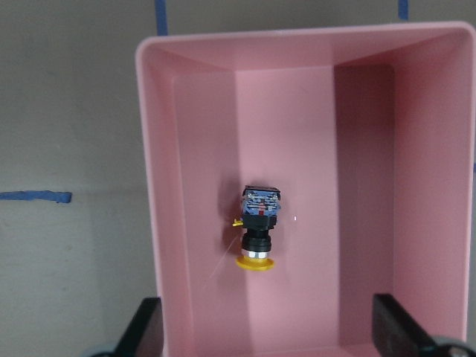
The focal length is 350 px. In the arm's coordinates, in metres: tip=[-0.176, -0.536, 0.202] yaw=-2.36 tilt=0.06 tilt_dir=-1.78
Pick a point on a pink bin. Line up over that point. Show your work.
Pink bin: at (164, 224)
Going straight down, the gripper lands at: (244, 226)
Offset right in the image ≈ -0.064 m
Offset up in the image ≈ 0.015 m
Image right, in the arm's axes = (cos(yaw), sin(yaw)) = (cos(-2.36), sin(-2.36)) = (-0.710, -0.704)
Image up, in the arm's axes = (-sin(yaw), cos(yaw)) = (0.704, -0.710)
Move = offset right * image right + offset up * image up = -0.064 * (-0.710, -0.704) + 0.015 * (0.704, -0.710) = (0.056, 0.034) m
New position = tip + move = (-0.176, -0.536) + (0.056, 0.034) = (-0.120, -0.502) m
Length of the move = sqrt(0.056^2 + 0.034^2) = 0.066 m
Lined up before the move (within 0.02 m)? 0.066 >= 0.02, so no
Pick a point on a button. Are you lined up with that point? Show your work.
Button: at (258, 227)
Going straight down, the gripper lands at: (244, 226)
Offset right in the image ≈ 0.013 m
Offset up in the image ≈ -0.001 m
Image right, in the arm's axes = (cos(yaw), sin(yaw)) = (cos(-2.36), sin(-2.36)) = (-0.710, -0.704)
Image up, in the arm's axes = (-sin(yaw), cos(yaw)) = (0.704, -0.710)
Move = offset right * image right + offset up * image up = 0.013 * (-0.710, -0.704) + (-0.001) * (0.704, -0.710) = (-0.010, -0.008) m
New position = tip + move = (-0.176, -0.536) + (-0.010, -0.008) = (-0.186, -0.544) m
Length of the move = sqrt((-0.010)^2 + (-0.008)^2) = 0.013 m
Lined up (within 0.02 m)? 0.013 < 0.02, so yes
